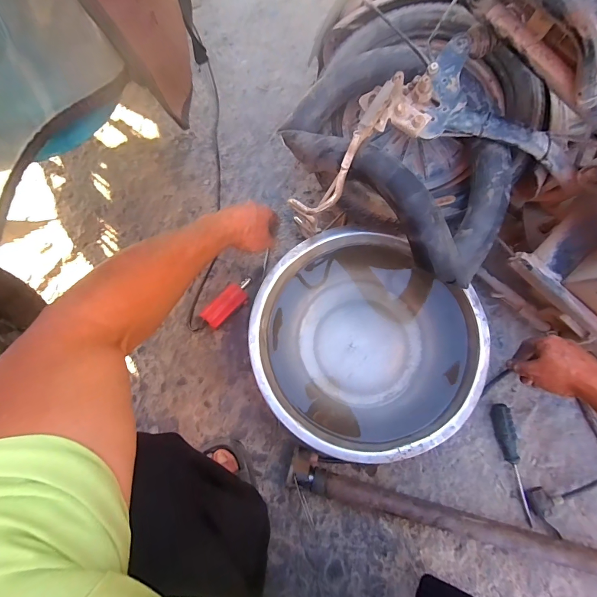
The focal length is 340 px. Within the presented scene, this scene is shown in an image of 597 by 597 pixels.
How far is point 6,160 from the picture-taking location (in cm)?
33.2

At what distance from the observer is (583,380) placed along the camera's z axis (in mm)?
413

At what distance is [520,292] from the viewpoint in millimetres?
617

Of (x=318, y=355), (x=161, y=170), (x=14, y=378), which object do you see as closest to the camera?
(x=14, y=378)

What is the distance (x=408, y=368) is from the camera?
59.7 centimetres

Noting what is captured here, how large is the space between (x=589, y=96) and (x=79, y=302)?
0.57 meters

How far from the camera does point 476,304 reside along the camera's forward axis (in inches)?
21.54

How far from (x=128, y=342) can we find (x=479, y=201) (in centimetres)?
45.1

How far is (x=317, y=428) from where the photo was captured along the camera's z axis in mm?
521

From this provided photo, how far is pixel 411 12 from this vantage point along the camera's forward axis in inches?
20.02

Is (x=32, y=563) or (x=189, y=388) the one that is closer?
(x=32, y=563)

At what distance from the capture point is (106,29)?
10.93 inches

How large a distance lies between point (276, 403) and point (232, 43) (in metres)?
0.85

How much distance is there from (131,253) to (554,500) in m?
0.72

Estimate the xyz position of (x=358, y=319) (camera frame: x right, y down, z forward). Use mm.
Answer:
(110, 38, 620)

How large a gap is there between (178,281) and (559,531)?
2.343 feet

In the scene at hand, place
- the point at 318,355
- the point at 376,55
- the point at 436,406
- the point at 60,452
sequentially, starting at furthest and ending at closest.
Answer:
the point at 318,355
the point at 436,406
the point at 376,55
the point at 60,452

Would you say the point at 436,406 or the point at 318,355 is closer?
the point at 436,406

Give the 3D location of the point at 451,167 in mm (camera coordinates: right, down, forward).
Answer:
(227, -194, 502)

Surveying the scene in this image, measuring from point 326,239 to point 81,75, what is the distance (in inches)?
15.18

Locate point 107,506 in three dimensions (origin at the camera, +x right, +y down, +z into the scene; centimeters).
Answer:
(-9.5, 10.4, 16.8)

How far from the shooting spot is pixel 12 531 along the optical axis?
0.14 meters

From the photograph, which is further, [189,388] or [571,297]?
[189,388]
